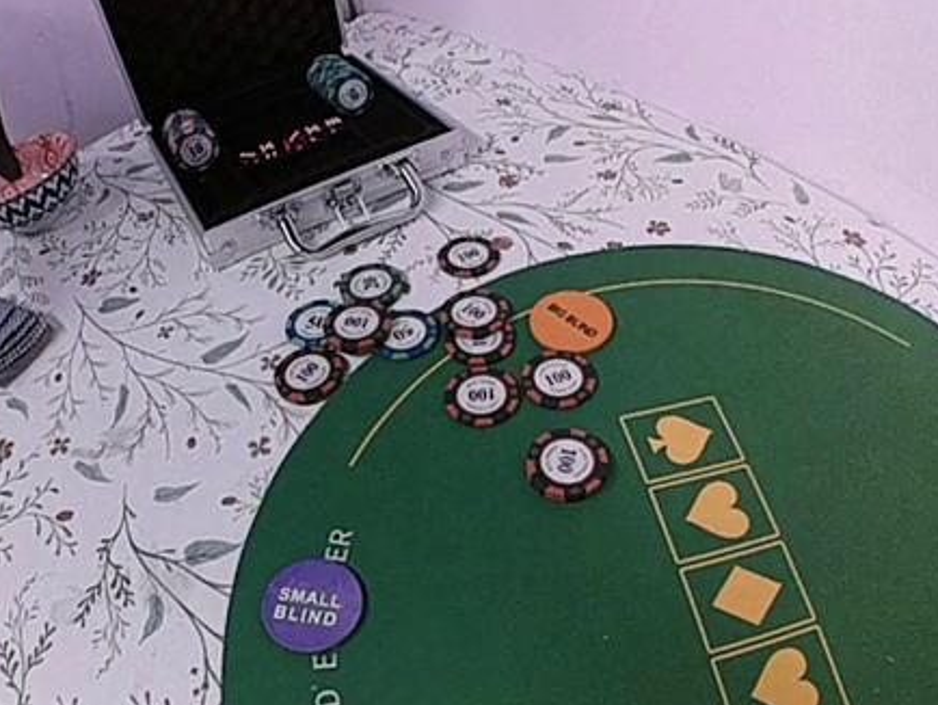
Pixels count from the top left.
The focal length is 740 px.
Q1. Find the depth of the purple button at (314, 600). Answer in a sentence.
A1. It's roughly 13.0 inches from the lens.

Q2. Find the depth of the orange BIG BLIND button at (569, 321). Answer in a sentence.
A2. It's roughly 16.1 inches from the lens.

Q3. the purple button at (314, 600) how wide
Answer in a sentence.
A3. My estimate is 1.9 inches.

